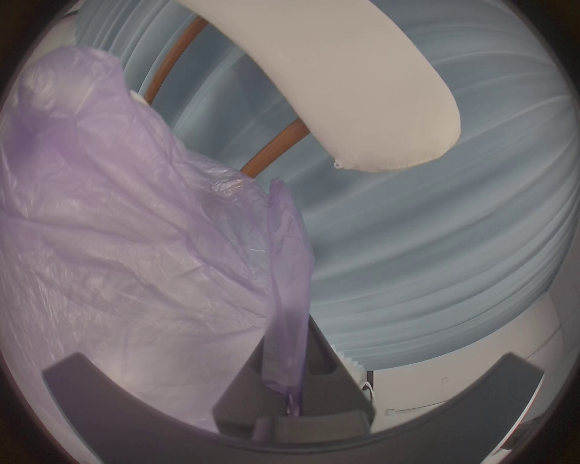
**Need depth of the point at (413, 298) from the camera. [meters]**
approximately 0.548 m

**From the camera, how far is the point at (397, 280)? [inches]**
approximately 19.6 in

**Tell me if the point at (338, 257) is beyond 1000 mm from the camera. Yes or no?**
no

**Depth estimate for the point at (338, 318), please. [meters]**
approximately 0.723 m

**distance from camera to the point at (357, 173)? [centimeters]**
approximately 32.8 cm

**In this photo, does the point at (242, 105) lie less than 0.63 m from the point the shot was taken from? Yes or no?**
yes

